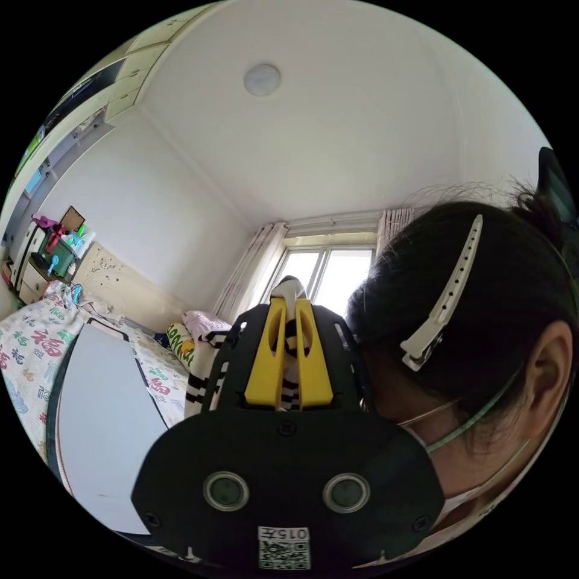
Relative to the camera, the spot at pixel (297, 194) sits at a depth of 2.56 m.
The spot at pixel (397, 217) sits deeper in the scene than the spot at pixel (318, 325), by 1.85 m.
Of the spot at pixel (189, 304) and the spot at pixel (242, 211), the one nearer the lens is the spot at pixel (189, 304).
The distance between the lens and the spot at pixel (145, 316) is 2.01 m.
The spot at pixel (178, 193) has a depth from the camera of 2.27 m.
